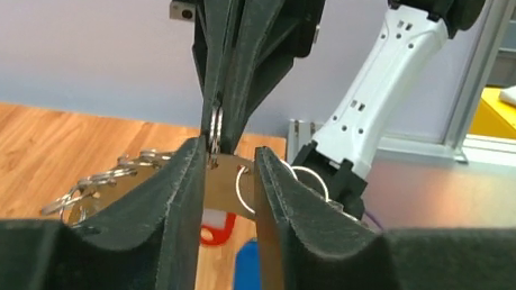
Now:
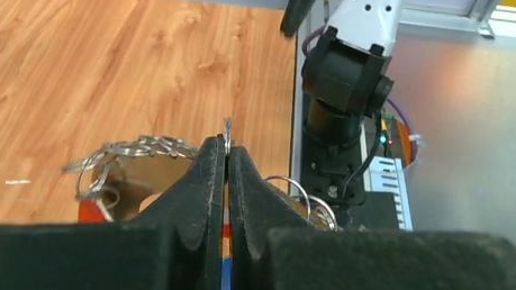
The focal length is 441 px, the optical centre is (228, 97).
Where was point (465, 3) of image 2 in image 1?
[439, 132]
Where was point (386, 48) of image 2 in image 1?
[355, 165]
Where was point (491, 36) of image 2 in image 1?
[465, 162]
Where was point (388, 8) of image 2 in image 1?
[360, 131]
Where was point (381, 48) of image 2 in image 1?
[351, 164]
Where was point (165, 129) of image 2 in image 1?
hidden
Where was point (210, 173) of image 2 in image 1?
on the gripper
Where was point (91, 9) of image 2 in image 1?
[99, 133]
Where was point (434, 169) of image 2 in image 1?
hidden
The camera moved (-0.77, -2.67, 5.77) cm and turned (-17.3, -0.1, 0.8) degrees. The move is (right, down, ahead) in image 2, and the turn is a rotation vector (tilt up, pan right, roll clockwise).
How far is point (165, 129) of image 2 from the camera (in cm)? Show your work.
In image 1: hidden, so can't triangulate
Depth by eye ≈ 53.6 cm
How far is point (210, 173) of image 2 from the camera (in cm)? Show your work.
In image 1: it moves with the camera, so can't triangulate
Depth by eye ≈ 11.0 cm
